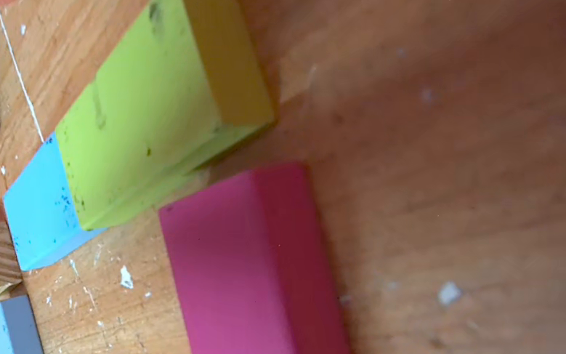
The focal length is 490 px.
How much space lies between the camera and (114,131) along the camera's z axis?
0.111m

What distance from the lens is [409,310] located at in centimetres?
8.9

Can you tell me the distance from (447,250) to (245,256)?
0.030 meters

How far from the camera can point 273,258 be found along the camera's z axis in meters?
0.087

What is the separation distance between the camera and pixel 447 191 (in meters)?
0.084

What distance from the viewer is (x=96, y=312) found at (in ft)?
0.516

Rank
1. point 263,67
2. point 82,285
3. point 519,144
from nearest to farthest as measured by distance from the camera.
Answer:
point 519,144
point 263,67
point 82,285

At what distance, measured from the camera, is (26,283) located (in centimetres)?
19.9

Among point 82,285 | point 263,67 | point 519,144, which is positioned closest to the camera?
point 519,144

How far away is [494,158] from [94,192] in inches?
3.30

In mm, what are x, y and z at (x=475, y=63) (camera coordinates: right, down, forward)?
(24, -13, 81)

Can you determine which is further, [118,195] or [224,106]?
[118,195]

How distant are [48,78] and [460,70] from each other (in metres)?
0.130

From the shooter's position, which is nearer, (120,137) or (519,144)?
(519,144)

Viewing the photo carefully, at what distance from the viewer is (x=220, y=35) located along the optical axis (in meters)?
0.097

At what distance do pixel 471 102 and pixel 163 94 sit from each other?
0.167 feet

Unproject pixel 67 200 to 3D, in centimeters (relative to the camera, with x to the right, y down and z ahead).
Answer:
(-6.1, 0.5, 13.1)

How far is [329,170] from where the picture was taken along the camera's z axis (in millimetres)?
96

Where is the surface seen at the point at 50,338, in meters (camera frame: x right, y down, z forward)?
(-0.098, 0.064, 0.188)

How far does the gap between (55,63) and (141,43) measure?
72 millimetres

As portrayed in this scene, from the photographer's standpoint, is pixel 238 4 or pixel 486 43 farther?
pixel 238 4

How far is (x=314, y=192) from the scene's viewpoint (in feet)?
0.323

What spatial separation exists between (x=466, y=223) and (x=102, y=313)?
0.381 ft
